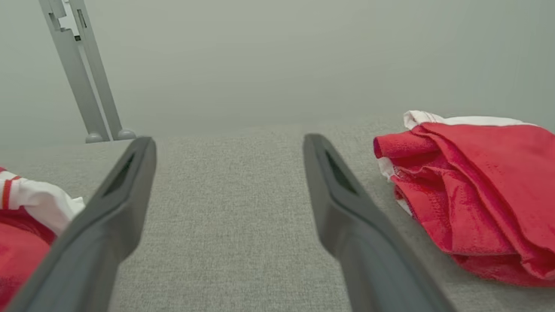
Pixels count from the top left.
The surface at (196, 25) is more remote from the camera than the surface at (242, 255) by 38.1 centimeters.
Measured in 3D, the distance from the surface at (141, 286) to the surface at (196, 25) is 53.1 centimeters.
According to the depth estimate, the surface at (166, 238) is 30.0 centimeters from the camera.
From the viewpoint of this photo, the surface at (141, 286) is 26.2 centimeters away.
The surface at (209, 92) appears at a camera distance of 74.1 centimeters.
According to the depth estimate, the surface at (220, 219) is 31.7 centimeters from the camera.
